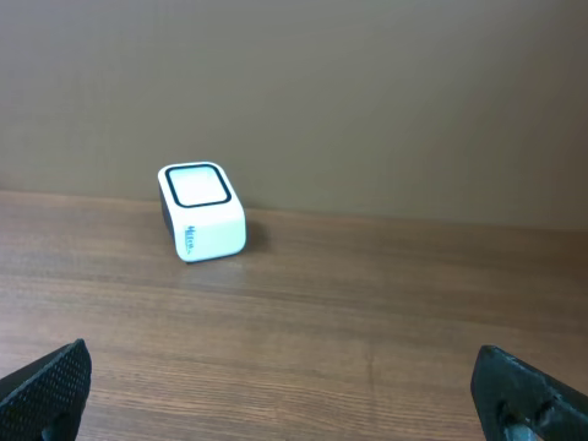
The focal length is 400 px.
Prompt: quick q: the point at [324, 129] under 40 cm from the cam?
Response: No

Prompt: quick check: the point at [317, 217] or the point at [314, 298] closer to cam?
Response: The point at [314, 298]

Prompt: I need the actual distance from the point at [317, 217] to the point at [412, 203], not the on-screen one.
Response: 14.6 cm

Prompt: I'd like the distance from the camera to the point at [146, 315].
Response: 38.7 cm

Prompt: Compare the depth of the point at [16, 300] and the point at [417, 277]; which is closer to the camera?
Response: The point at [16, 300]

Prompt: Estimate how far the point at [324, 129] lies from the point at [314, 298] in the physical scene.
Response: 25.8 cm

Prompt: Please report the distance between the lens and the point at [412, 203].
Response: 61.7 cm

